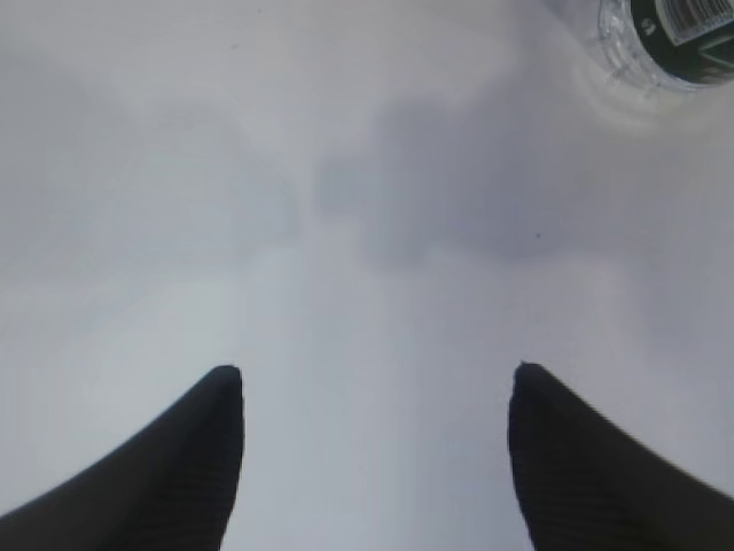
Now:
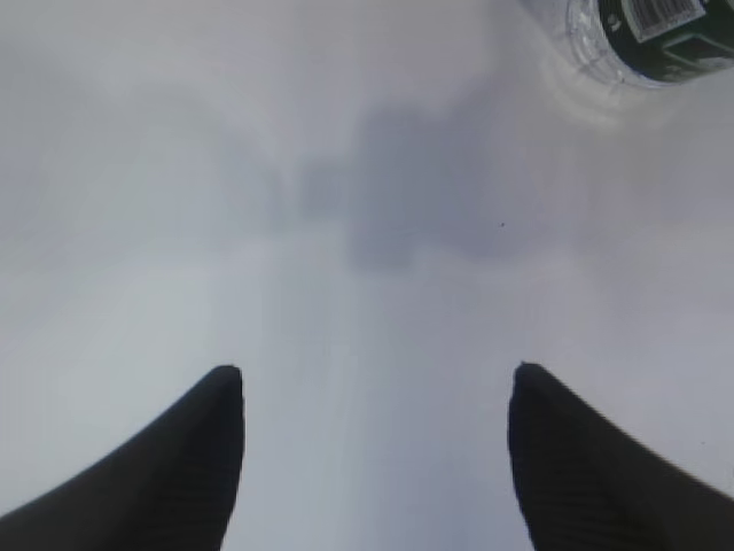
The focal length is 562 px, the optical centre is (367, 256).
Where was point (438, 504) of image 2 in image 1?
[476, 517]
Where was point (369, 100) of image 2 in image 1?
[399, 111]
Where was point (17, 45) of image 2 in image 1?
[58, 68]
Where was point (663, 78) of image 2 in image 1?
[701, 81]
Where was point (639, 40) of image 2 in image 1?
[675, 43]
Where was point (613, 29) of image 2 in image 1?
[647, 32]
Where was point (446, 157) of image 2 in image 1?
[478, 166]
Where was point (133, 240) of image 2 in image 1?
[170, 255]
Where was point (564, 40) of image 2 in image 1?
[597, 45]
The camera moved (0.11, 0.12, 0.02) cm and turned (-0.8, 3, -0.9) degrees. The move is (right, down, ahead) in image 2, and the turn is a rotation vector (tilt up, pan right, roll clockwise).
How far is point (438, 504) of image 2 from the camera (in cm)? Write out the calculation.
In image 1: (476, 517)
Lens distortion: small
With the camera's turn undone = (476, 517) rotated by (0.8, -3, 0.9) degrees = (441, 507)
Parallax in x = 441 - 438 = 3 px, too small to triangulate
Depth by eye ~ 25.0 cm
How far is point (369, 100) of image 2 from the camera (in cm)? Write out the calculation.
In image 1: (399, 111)
Lens distortion: small
With the camera's turn undone = (399, 111) rotated by (0.8, -3, 0.9) degrees = (372, 103)
Parallax in x = 372 - 369 = 3 px, too small to triangulate
Depth by eye ~ 22.6 cm
